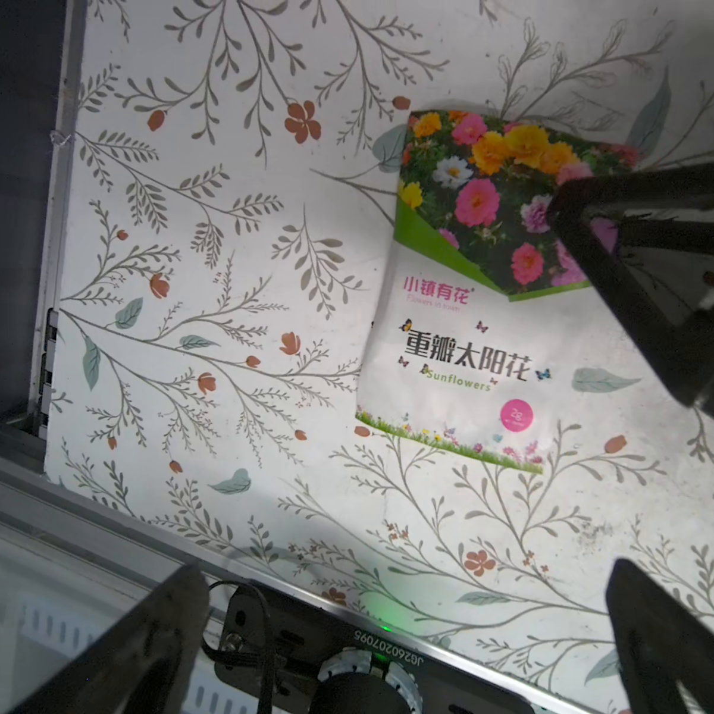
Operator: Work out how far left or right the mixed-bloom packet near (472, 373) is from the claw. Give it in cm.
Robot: Right by 4 cm
